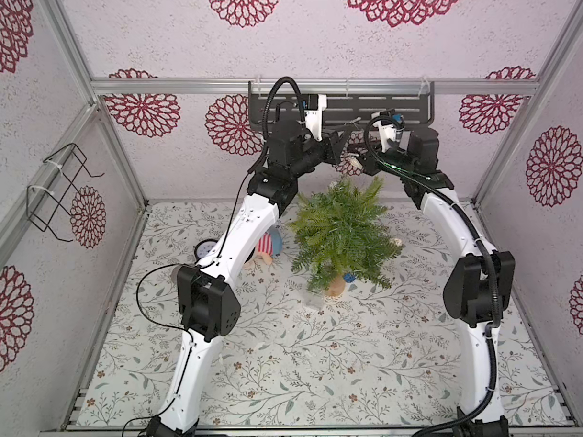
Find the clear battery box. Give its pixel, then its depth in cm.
(308, 299), 96.2 cm
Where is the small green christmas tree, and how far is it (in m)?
(341, 232), 0.764 m
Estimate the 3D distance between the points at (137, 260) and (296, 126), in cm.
70.8
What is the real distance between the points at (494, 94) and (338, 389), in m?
0.90
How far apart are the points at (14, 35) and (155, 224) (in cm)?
60.2
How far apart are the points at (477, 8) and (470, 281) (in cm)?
65.1
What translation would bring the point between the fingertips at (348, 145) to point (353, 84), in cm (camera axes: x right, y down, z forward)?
1.5, -16.5, 2.8
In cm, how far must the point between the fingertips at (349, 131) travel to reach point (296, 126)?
18.7
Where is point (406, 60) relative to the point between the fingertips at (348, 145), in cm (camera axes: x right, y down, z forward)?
14.8, -22.0, 0.6
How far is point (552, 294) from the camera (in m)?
0.94
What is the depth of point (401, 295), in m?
1.01
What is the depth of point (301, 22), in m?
0.84
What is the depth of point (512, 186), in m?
1.11
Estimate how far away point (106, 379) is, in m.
0.86
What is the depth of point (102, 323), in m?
1.00
